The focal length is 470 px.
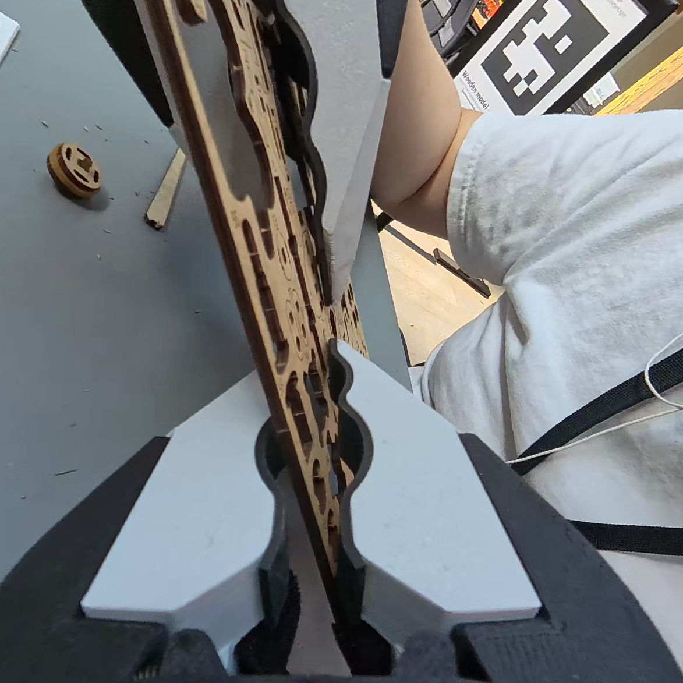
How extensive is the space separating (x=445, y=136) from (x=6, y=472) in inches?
14.13

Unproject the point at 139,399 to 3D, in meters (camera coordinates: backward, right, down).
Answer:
(-0.170, -0.076, 0.023)

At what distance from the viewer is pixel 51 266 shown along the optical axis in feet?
0.567

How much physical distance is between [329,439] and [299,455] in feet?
0.078

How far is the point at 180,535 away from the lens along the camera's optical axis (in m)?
0.071

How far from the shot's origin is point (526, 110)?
0.826 metres

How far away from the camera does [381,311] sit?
1.125 feet

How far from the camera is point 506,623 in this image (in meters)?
0.060

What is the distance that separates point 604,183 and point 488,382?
15.6 centimetres

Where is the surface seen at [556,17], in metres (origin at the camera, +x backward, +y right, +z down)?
(-0.806, 0.330, -0.492)

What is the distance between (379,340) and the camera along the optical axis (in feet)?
1.055

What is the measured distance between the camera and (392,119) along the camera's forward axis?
34.3 cm

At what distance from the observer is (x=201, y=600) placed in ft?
0.200

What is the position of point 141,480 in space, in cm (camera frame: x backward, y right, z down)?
(-8.1, -3.7, 2.6)

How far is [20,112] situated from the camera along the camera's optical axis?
201 millimetres
